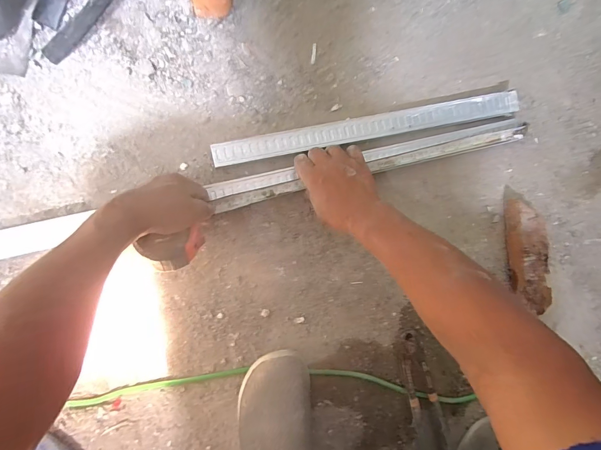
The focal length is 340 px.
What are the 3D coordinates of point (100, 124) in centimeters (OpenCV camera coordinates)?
(-27.8, -14.1, 50.0)

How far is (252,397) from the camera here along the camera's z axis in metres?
0.470

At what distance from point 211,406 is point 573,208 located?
0.667 m

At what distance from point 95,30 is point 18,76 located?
11.9 centimetres

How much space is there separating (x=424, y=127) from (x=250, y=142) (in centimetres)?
27.0

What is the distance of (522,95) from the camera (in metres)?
0.572

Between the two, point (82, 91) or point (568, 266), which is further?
point (568, 266)

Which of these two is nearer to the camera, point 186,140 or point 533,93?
point 186,140

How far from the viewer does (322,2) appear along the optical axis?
1.738ft

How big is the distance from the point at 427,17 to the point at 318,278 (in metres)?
0.464

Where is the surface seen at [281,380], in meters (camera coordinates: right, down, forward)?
(-0.025, 0.211, 0.466)

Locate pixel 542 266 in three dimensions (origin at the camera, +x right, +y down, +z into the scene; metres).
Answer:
(0.378, 0.065, 0.510)

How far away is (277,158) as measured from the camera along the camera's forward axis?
519 millimetres

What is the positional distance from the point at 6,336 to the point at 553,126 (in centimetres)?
75.8

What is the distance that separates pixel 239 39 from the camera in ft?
1.688

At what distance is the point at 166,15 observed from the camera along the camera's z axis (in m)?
0.503

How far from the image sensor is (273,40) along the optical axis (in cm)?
52.3

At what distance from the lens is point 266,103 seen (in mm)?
521

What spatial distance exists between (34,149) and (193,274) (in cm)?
27.2

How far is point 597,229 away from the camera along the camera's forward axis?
0.567 m

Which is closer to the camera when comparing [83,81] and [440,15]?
[83,81]
